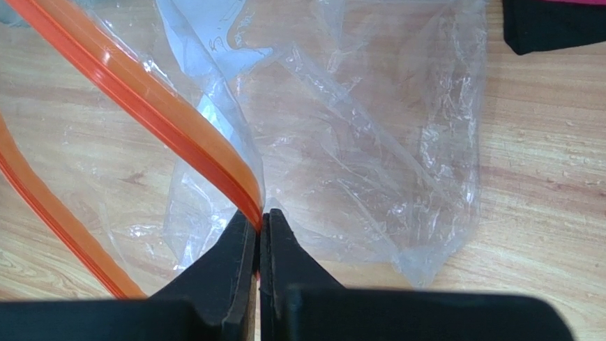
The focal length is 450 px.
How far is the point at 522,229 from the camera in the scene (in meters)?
0.289

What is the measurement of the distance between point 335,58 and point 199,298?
251 mm

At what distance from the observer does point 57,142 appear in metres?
0.394

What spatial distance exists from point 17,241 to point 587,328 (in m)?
0.483

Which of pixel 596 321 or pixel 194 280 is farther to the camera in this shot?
pixel 596 321

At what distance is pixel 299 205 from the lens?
0.329m

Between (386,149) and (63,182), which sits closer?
(386,149)

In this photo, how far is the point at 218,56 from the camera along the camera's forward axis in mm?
327

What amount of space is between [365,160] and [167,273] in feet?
0.645

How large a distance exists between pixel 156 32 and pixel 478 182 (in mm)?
256

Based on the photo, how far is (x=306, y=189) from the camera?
0.325m

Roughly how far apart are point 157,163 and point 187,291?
301mm

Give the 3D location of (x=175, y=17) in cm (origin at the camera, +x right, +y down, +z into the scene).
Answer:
(-9.8, -11.7, 33.3)

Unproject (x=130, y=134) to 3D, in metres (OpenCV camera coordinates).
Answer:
(-0.147, -0.030, 0.367)

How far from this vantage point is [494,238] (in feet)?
0.968

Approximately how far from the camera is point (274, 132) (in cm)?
32.5

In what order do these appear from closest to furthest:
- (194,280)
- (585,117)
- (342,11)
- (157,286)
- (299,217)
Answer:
1. (194,280)
2. (585,117)
3. (342,11)
4. (299,217)
5. (157,286)

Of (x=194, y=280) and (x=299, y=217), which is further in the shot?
(x=299, y=217)

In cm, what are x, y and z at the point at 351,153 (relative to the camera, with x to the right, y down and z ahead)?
(3.2, -1.2, 31.2)

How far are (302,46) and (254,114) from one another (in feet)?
0.194

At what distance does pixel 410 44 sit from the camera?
289 millimetres

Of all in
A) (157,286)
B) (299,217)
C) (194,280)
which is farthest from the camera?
(157,286)

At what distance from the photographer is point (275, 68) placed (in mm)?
318
